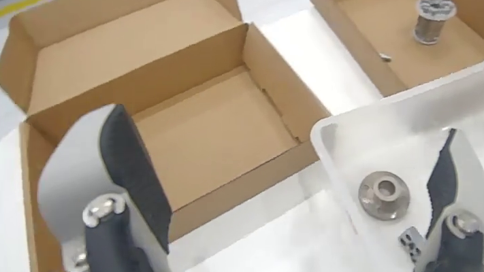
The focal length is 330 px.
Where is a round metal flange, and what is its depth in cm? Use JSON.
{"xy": [383, 196], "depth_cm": 35.4}
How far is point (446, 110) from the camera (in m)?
0.394
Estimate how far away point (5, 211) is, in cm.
38.3
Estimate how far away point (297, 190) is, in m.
0.377
